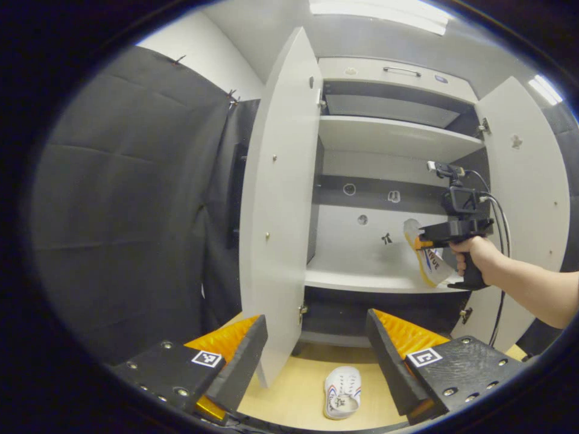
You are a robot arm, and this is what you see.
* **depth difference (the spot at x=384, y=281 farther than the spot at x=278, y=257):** 128 millimetres
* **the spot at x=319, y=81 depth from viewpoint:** 388 millimetres
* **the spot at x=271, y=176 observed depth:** 218 millimetres
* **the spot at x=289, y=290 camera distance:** 328 millimetres
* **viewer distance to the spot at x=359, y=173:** 575 millimetres
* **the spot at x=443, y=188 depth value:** 497 millimetres
